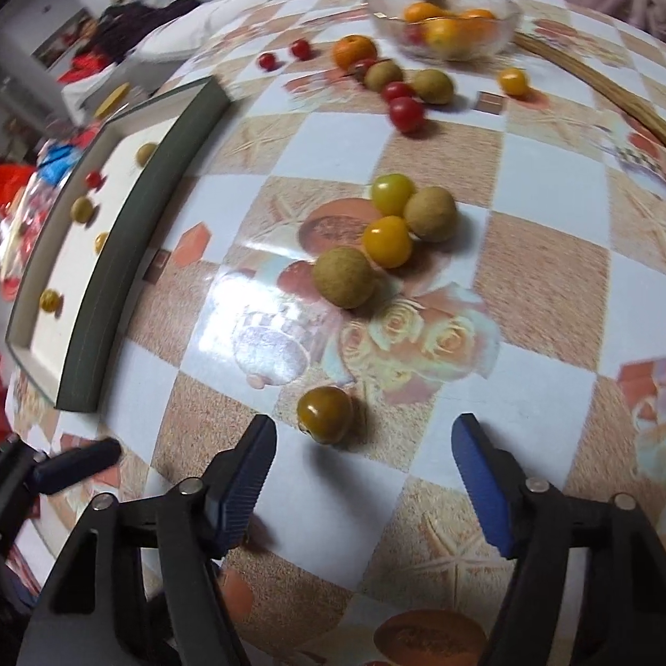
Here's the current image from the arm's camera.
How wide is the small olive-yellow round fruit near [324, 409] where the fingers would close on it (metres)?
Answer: Approximately 0.022 m.
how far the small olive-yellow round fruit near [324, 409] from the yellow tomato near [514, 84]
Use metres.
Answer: It's about 0.224 m.
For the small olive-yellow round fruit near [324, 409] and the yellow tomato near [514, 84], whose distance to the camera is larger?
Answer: The yellow tomato is further.
